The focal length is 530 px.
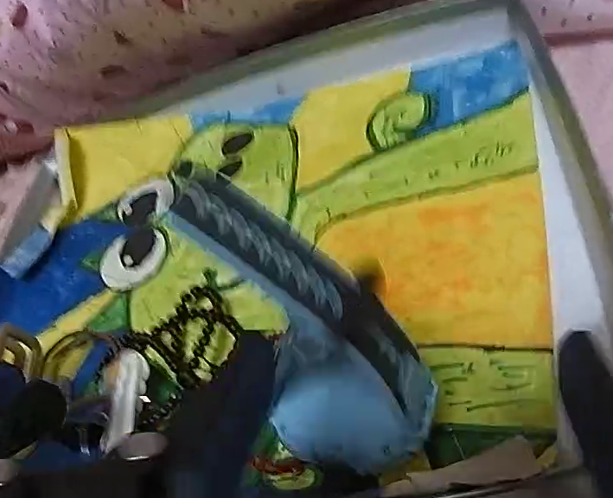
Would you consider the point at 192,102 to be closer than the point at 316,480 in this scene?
No

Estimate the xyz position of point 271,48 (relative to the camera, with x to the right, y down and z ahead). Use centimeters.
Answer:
(-2.4, -12.1, 31.2)

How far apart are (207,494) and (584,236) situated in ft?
0.548

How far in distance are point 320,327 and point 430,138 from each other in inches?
6.09

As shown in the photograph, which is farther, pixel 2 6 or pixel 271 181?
pixel 2 6

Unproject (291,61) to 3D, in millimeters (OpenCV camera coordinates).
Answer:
(-12, -113, 313)

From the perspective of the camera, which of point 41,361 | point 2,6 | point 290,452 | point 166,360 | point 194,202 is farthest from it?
point 2,6

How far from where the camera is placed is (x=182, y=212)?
12.0cm

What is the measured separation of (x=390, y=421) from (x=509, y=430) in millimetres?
44

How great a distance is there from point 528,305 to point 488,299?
0.016 m

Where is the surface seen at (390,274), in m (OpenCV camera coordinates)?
(0.035, 0.011, 0.220)

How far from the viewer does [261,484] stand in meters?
0.183

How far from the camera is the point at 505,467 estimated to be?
122 mm

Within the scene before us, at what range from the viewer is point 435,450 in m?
0.166

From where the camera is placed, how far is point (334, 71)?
30.6 cm

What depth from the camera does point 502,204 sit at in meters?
0.214

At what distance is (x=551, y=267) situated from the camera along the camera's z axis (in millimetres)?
187

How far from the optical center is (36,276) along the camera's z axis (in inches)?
13.28

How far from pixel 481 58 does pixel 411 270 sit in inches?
5.09

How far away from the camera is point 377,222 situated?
0.239m

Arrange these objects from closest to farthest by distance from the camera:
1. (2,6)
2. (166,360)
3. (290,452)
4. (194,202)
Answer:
(194,202) < (290,452) < (166,360) < (2,6)

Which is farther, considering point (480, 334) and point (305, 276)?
point (480, 334)

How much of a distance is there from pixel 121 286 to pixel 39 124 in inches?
8.16
